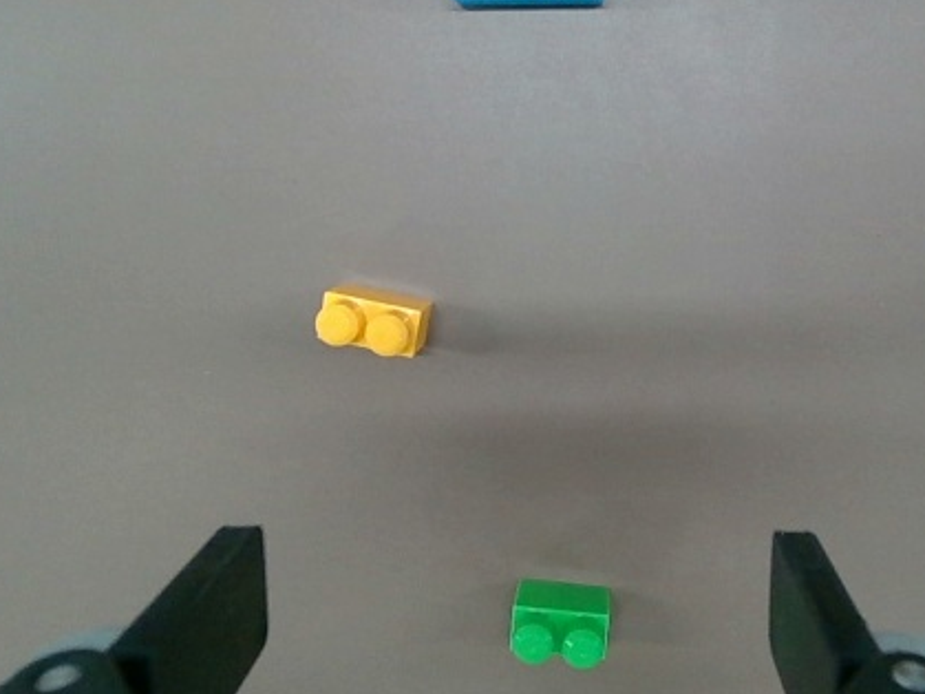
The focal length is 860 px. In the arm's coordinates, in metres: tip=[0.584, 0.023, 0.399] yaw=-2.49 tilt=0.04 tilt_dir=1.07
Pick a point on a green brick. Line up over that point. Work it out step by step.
Green brick: at (557, 615)
Spot straight below the gripper: (585, 256)
Offset right in the picture ≈ -0.021 m
Offset up in the picture ≈ -0.228 m
Picture right, in the arm's axes = (cos(yaw), sin(yaw)) = (cos(-2.49), sin(-2.49)) = (-0.795, -0.606)
Picture up, in the arm's axes = (-sin(yaw), cos(yaw)) = (0.606, -0.795)
Move = offset right × picture right + offset up × picture up = -0.021 × (-0.795, -0.606) + (-0.228) × (0.606, -0.795) = (-0.121, 0.194) m
Target = tip + move = (0.584, 0.023) + (-0.121, 0.194) = (0.463, 0.217) m
Distance to move = √((-0.121)² + 0.194²) = 0.229 m
Lined up before moving (within 0.02 m)? 0.229 ≥ 0.02, so no
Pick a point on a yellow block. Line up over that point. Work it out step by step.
Yellow block: at (385, 321)
Spot straight below the gripper: (585, 256)
Offset right in the picture ≈ -0.122 m
Offset up in the picture ≈ -0.031 m
Picture right, in the arm's axes = (cos(yaw), sin(yaw)) = (cos(-2.49), sin(-2.49)) = (-0.795, -0.606)
Picture up, in the arm's axes = (-sin(yaw), cos(yaw)) = (0.606, -0.795)
Move = offset right × picture right + offset up × picture up = -0.122 × (-0.795, -0.606) + (-0.031) × (0.606, -0.795) = (0.078, 0.099) m
Target = tip + move = (0.584, 0.023) + (0.078, 0.099) = (0.662, 0.122) m
Distance to move = √(0.078² + 0.099²) = 0.126 m
Lined up before moving (within 0.02 m)? 0.126 ≥ 0.02, so no
